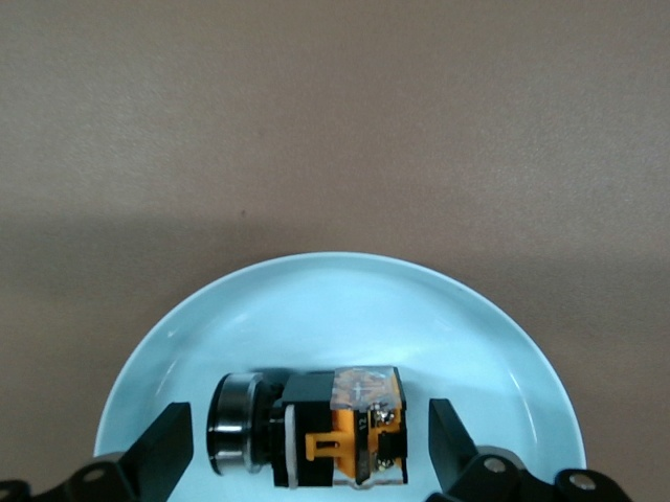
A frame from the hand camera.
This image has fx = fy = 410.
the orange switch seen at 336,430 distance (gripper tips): 3.2 cm.
